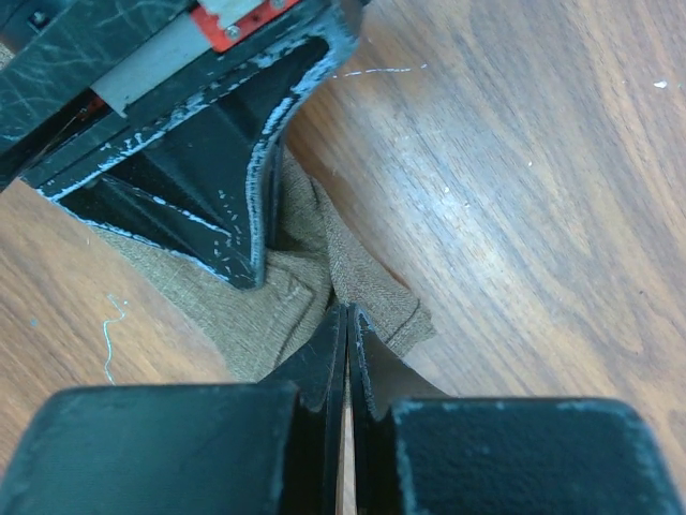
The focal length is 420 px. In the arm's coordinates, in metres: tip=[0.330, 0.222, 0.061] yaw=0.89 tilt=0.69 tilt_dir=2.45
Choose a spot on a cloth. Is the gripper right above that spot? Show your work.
Cloth: pixel (261, 326)
Going straight down, the gripper lands at: (347, 304)
Offset right in the picture ≈ -0.035 m
Offset up in the picture ≈ -0.012 m
Picture right, in the arm's axes = (cos(yaw), sin(yaw)) = (cos(0.89), sin(0.89)) = (0.629, 0.777)
Picture up, in the arm's axes = (-sin(yaw), cos(yaw)) = (-0.777, 0.629)
Move = offset right × picture right + offset up × picture up = -0.035 × (0.629, 0.777) + (-0.012) × (-0.777, 0.629) = (-0.013, -0.035) m
New position = tip + move = (0.330, 0.222) + (-0.013, -0.035) = (0.317, 0.187) m
Length of the move = √((-0.013)² + (-0.035)²) = 0.037 m
Lined up (within 0.02 m)? 0.037 ≥ 0.02, so no
